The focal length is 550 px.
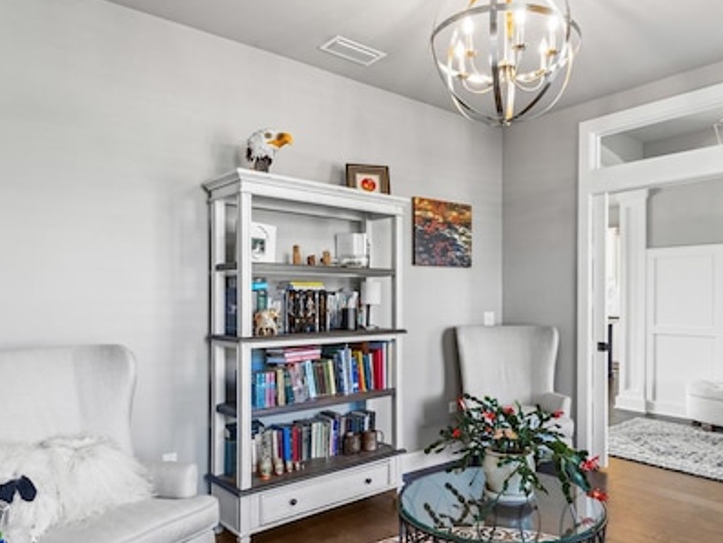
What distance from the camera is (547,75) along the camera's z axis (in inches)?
85.3

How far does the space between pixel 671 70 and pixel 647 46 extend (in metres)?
0.45

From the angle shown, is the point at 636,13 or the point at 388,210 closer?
the point at 636,13

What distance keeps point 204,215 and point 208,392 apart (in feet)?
3.33

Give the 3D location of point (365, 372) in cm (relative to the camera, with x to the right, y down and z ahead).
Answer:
(3, 65, 352)

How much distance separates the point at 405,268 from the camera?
13.8ft

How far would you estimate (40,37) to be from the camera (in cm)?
291

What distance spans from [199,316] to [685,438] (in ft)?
13.9

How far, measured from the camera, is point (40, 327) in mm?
2807

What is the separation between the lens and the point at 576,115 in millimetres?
4261

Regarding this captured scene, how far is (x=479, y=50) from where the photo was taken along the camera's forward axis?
3.39m

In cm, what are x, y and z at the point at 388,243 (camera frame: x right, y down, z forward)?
(22, -20, 411)

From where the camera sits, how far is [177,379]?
3.18 m

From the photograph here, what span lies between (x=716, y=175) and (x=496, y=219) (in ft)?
5.82

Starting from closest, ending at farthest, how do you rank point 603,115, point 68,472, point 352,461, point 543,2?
point 68,472 → point 543,2 → point 352,461 → point 603,115

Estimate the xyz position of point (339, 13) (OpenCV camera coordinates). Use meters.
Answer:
(-0.10, -1.37, 3.08)

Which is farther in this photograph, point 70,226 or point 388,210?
point 388,210

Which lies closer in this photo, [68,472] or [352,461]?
[68,472]

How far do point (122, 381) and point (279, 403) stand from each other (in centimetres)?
83

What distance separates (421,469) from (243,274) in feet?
7.09

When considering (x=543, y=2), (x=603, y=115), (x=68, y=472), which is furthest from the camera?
(x=603, y=115)

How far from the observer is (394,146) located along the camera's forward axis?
13.7 ft

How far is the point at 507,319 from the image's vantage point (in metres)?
4.73
